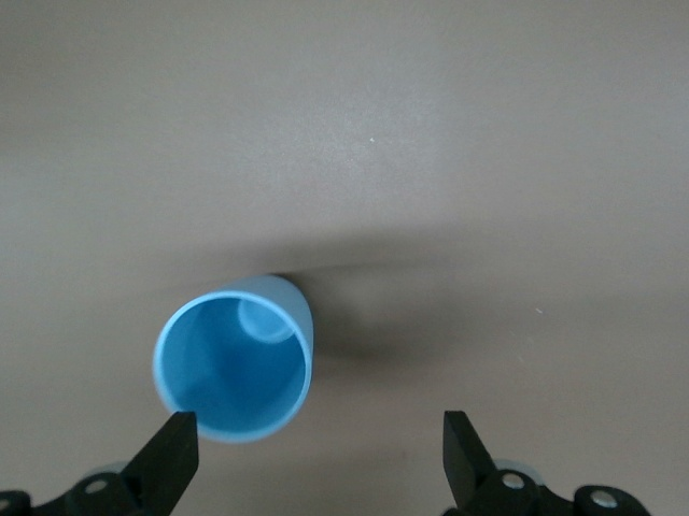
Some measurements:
Looking at this photo, what's the depth of the cup? Don't guess: give "not visible" if it isn't shown.
29.7 centimeters
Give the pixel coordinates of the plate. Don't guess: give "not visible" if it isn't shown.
not visible
